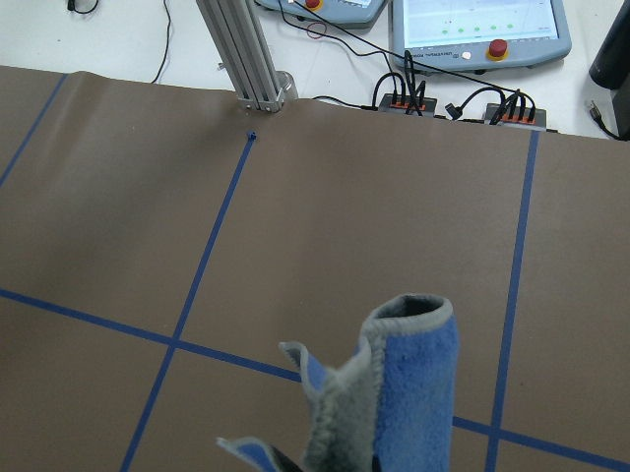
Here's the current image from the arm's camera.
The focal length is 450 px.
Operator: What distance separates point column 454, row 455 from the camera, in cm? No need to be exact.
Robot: 48cm
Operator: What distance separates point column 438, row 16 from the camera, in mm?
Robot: 846mm
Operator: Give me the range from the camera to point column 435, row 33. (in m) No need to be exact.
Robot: 0.83m
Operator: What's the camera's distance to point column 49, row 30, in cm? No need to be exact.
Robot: 106cm
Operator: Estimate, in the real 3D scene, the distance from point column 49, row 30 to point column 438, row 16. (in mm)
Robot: 877mm
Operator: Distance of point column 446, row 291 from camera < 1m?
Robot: Yes
